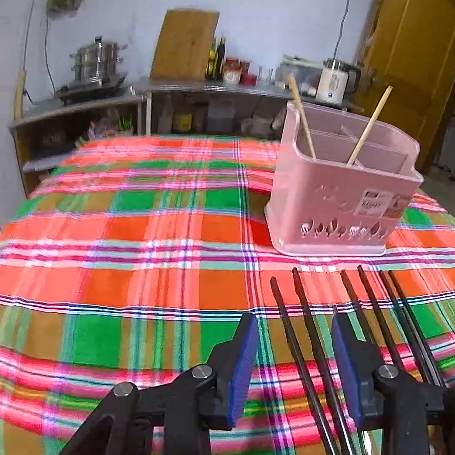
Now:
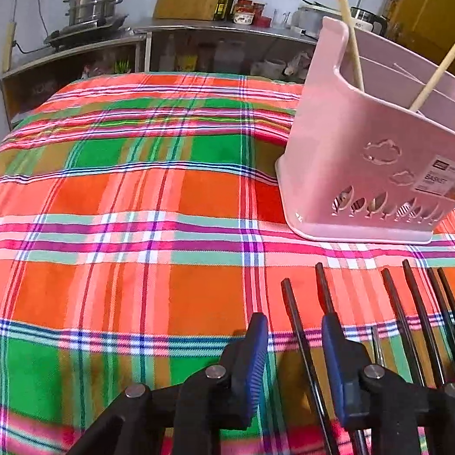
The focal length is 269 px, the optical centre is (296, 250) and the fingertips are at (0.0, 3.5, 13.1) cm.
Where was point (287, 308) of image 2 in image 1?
[274, 294]
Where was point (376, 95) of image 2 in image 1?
[321, 157]
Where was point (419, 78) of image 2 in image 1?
[356, 137]
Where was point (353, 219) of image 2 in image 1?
[318, 240]
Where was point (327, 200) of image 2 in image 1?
[297, 228]
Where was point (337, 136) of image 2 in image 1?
[297, 187]
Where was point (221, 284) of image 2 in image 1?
[232, 280]
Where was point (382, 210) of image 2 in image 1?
[337, 232]
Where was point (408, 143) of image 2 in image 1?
[343, 185]
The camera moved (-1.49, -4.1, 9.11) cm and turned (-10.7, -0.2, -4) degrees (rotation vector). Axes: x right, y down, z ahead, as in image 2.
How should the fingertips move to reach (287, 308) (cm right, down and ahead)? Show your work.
Same point in image 1: (274, 294)
Lens distortion: small
Corrected for the turn = (274, 294) rotated by (10.7, 0.2, 4) degrees = (274, 242)
Disparity in y = 242 - 308 = -66 px
Pixels from centre = 242 - 250 = -8 px
Depth = (focal length * move down - pixels from centre * move ahead) / disparity = (269 * (-4.1) - (-8) * 9.11) / (-66) = (-1102.9 - (-72.88)) / (-66) = -1030.02 / (-66) = 15.6 cm
Right of the camera = (x - centre x) * depth / focal length = (287 - 296) * 15.6 / 269 = -0.5 cm
Down from the camera = (y - centre y) * depth / focal length = (308 - 250) * 15.6 / 269 = 3.4 cm
From the fingertips = (right, down, depth) - fingertips = (-0.5, 3.4, 15.6) - (0.0, 3.5, 13.1) = (-0.5, -0.1, 2.5) cm
Would the fingertips close on that exact spot? no
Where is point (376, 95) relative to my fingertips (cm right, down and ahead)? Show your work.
Same point in image 1: (321, 157)
Lens distortion: too large to triangulate
Depth by eye ~ 15.1 cm
Right of the camera ~ 5.3 cm
Down from the camera ~ -10.3 cm
From the fingertips = (right, down, depth) - fingertips = (5.3, -10.3, 15.1) - (0.0, 3.5, 13.1) = (5.3, -13.8, 2.0) cm
Would the fingertips close on that exact spot? no
